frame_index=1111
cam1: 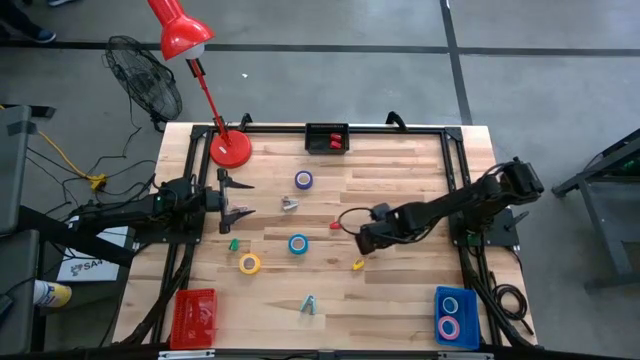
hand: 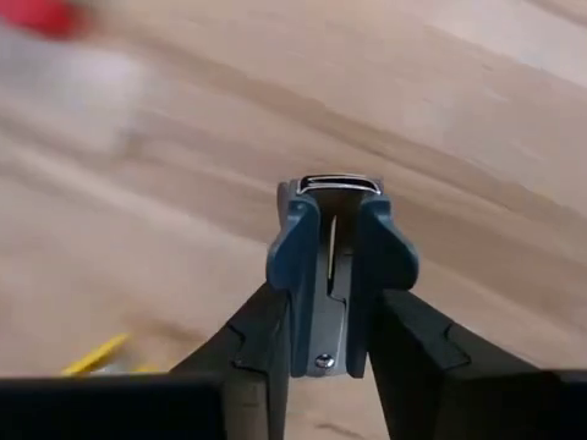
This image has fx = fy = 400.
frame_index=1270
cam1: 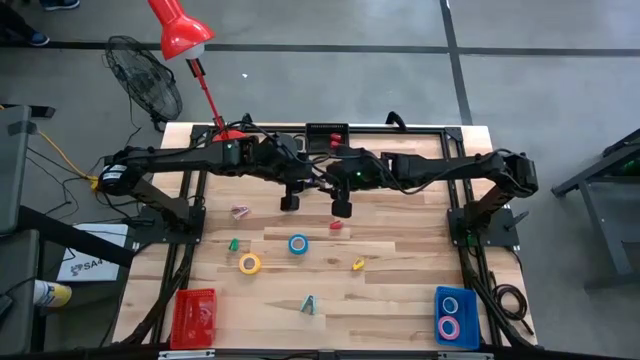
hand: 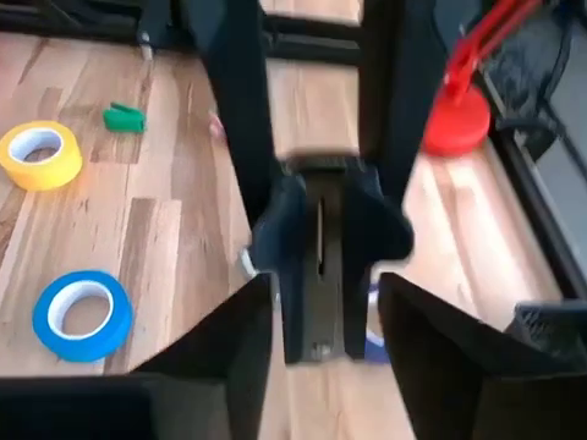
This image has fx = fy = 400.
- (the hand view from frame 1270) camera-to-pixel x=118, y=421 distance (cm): 3.6
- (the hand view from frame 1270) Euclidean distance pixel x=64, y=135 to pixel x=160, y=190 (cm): 9.7
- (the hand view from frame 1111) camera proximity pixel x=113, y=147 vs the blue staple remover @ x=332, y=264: blue staple remover @ x=332, y=264
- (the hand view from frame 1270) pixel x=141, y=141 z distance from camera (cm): 39.9
